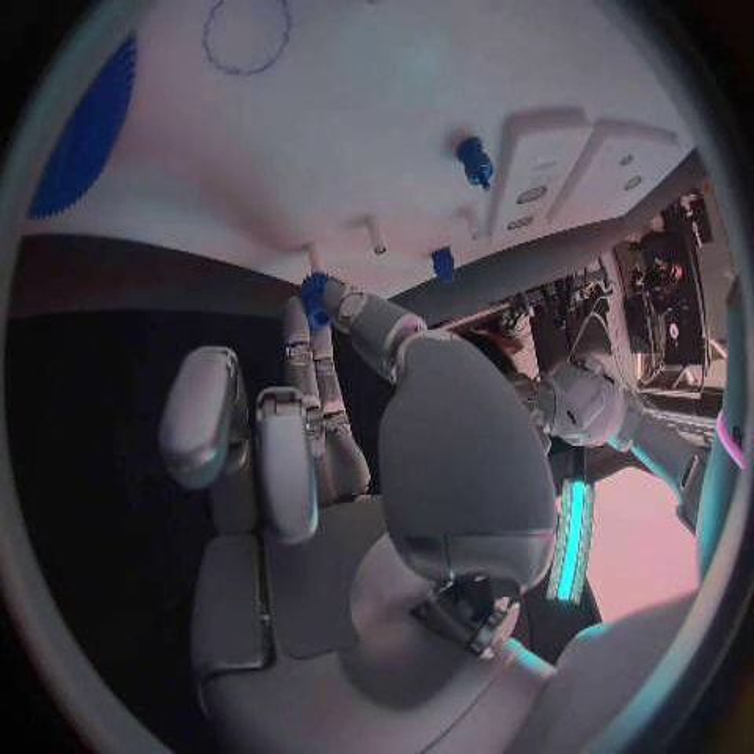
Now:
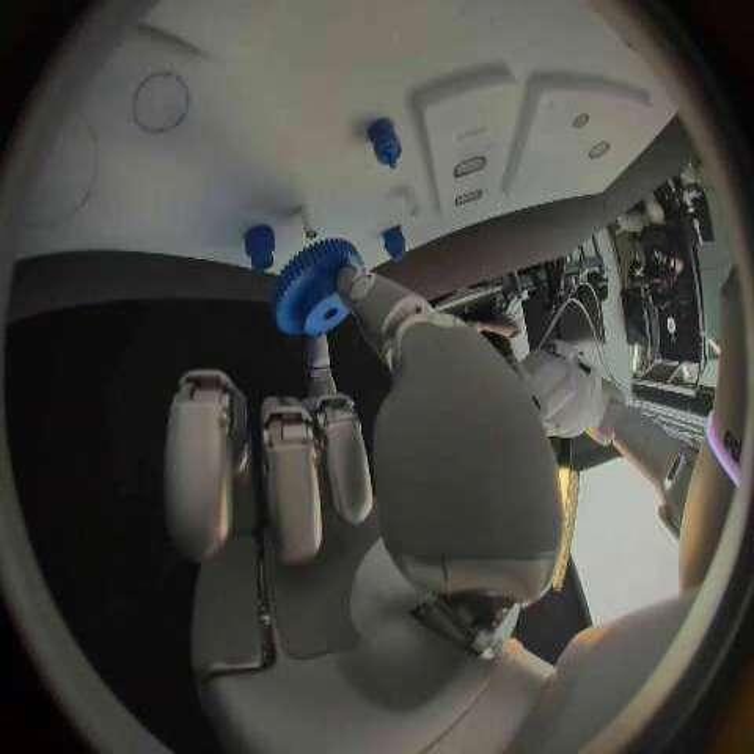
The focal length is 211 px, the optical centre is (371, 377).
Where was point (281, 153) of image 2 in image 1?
[374, 152]
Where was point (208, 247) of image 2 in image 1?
[258, 250]
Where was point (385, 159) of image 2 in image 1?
[477, 180]
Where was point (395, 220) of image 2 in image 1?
[446, 241]
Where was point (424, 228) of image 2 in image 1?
[475, 249]
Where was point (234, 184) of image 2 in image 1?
[311, 177]
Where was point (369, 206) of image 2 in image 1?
[433, 225]
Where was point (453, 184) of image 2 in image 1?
[512, 210]
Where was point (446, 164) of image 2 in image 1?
[515, 191]
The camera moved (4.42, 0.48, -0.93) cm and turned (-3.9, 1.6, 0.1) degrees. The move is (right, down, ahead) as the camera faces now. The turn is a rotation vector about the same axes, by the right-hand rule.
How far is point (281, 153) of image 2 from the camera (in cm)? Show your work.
Same point in image 1: (374, 152)
Lens distortion: too large to triangulate
Estimated depth ≈ 7.8 cm
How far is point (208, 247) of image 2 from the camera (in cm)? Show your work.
Same point in image 1: (258, 250)
Lens distortion: too large to triangulate
Estimated depth ≈ 11.3 cm
